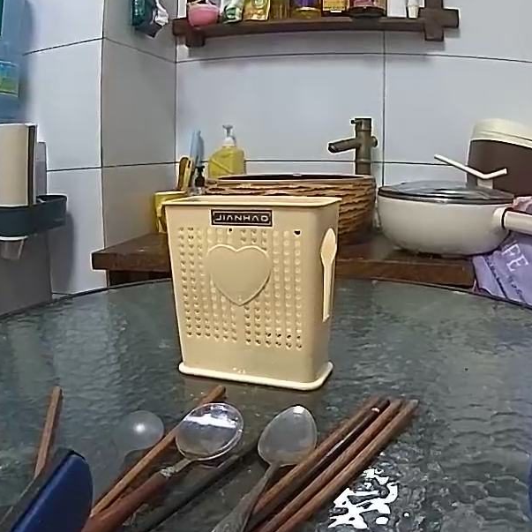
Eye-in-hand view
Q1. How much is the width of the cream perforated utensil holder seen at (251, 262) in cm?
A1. 13.8

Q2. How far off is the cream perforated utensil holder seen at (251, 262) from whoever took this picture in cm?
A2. 43.9

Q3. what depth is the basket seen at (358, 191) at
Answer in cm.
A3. 111.9

